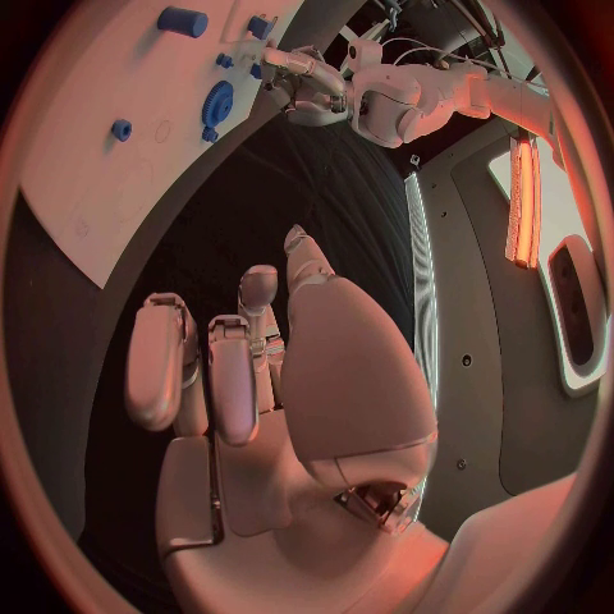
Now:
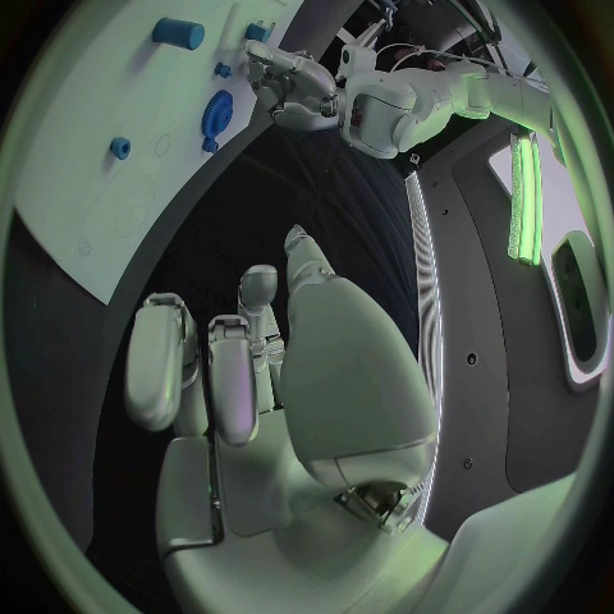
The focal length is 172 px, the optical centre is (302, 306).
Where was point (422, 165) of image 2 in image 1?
[422, 167]
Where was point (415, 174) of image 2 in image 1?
[414, 176]
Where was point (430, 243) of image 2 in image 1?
[428, 244]
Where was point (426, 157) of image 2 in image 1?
[426, 159]
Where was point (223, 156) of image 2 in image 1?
[222, 146]
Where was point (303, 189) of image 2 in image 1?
[302, 185]
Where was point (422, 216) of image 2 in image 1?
[421, 218]
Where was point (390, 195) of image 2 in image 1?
[389, 195]
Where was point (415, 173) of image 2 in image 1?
[414, 174]
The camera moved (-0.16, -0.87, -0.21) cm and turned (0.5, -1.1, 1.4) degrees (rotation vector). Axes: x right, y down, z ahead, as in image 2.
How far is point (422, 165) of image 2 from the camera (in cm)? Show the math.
Same point in image 1: (422, 167)
Lens distortion: too large to triangulate
Depth by eye ≈ 208.0 cm
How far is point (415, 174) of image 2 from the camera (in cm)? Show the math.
Same point in image 1: (414, 176)
Lens distortion: too large to triangulate
Depth by eye ≈ 214.5 cm
